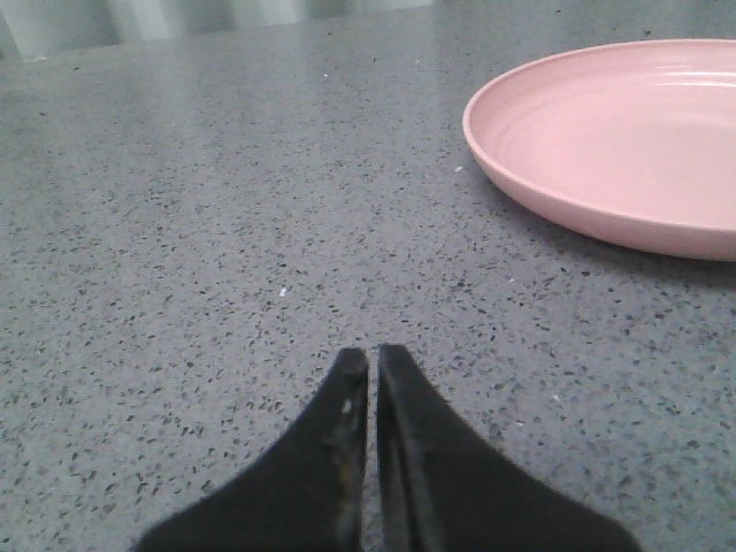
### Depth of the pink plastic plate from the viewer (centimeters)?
28.5

